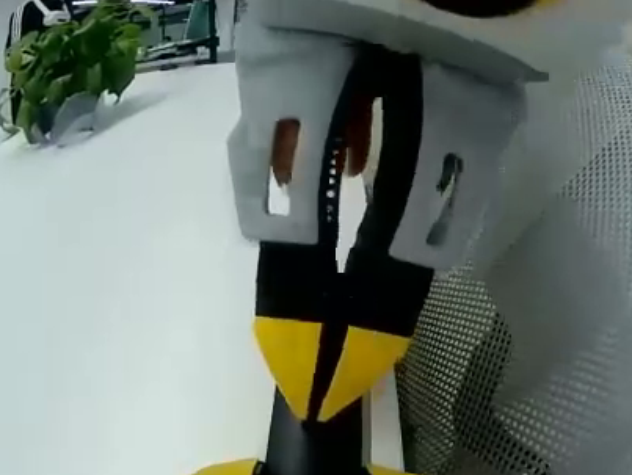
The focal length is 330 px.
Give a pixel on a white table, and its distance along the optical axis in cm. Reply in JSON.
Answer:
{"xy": [32, 336], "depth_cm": 15.0}

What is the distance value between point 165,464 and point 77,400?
64 millimetres

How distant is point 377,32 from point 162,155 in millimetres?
371

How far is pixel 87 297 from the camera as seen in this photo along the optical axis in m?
0.18

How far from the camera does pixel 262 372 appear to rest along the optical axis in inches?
5.96

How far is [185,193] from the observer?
29.5 cm

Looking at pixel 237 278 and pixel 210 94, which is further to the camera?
pixel 210 94

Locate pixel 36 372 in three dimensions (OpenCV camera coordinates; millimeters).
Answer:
(-165, 68, 131)

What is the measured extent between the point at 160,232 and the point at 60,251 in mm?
96

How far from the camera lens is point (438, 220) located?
98mm

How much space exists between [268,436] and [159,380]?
66 mm

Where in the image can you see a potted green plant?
(76, 55)

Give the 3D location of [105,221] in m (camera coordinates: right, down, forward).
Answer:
(-0.186, -0.022, 0.255)

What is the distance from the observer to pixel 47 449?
97 mm

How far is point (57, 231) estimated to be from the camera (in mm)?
244

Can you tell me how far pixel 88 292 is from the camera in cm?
18.5

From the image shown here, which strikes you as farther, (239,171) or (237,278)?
(237,278)

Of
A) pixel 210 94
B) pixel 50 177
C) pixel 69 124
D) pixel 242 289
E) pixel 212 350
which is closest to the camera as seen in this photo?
pixel 212 350

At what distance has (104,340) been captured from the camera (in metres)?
0.16
